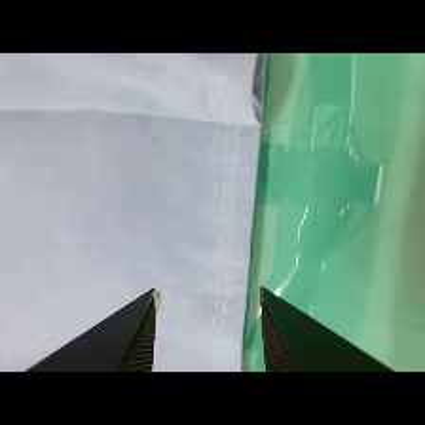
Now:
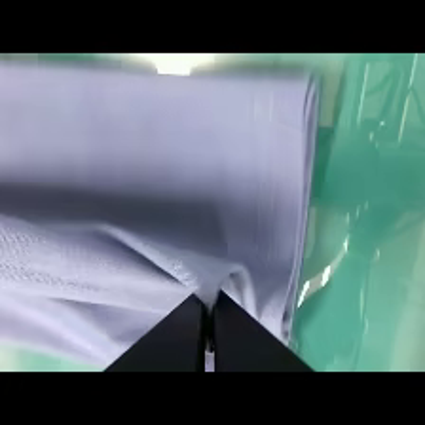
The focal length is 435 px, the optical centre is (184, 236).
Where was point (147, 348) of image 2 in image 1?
on the gripper
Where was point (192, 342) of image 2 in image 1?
on the gripper
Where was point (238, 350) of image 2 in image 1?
on the gripper
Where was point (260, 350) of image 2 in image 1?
on the gripper
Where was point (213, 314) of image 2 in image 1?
on the gripper
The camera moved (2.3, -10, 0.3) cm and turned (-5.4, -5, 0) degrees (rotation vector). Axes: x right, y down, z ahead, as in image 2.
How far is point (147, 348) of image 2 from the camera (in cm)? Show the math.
In image 1: it moves with the camera, so can't triangulate
Depth by eye ~ 11.4 cm
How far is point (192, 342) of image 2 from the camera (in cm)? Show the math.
In image 1: it moves with the camera, so can't triangulate
Depth by eye ~ 12.0 cm
